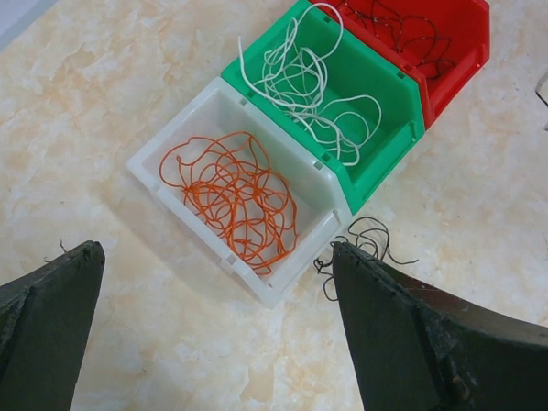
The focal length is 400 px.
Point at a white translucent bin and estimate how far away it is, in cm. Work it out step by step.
Pixel: (219, 114)
Opposite edges: (169, 122), (317, 255)
Span in the image = √((317 − 169)² + (255 − 122)²) = 199 px
True span ≈ 18.2 cm
Depth = focal length × true span ÷ span in the image = 400 × 18.2 ÷ 199 = 36.6 cm
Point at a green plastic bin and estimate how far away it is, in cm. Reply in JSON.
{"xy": [362, 75], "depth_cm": 39.6}
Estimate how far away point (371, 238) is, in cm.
40.9
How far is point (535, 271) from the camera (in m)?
0.401
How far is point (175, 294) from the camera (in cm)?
39.4
